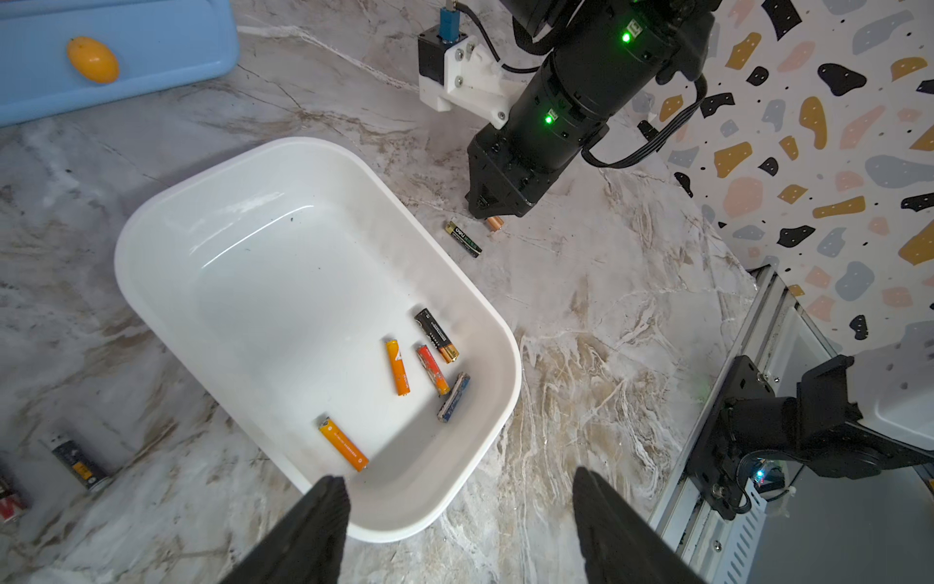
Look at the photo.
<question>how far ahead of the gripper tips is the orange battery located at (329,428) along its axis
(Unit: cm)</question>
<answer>11 cm</answer>
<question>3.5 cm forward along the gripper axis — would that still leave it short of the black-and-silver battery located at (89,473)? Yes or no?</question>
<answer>Yes</answer>
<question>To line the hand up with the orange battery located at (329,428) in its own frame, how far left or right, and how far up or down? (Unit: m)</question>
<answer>Left 0.10 m, down 0.09 m</answer>
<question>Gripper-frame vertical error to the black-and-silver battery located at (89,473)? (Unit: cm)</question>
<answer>Down 8 cm</answer>
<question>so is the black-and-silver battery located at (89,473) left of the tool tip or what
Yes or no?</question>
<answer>Yes</answer>
